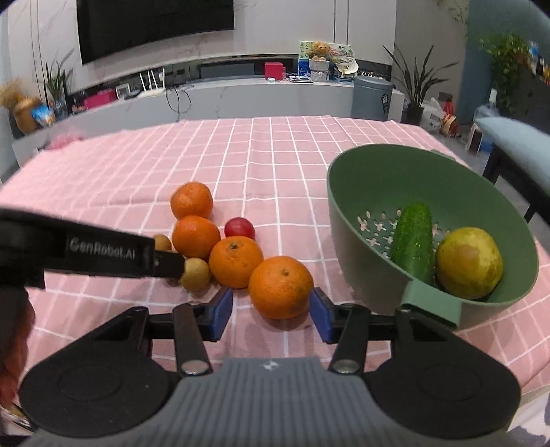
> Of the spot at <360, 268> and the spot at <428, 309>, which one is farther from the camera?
the spot at <360, 268>
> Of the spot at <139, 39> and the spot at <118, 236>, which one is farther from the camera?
the spot at <139, 39>
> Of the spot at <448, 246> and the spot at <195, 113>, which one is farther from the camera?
the spot at <195, 113>
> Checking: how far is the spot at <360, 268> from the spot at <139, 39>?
approximately 201.7 cm
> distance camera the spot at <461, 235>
approximately 17.3 cm
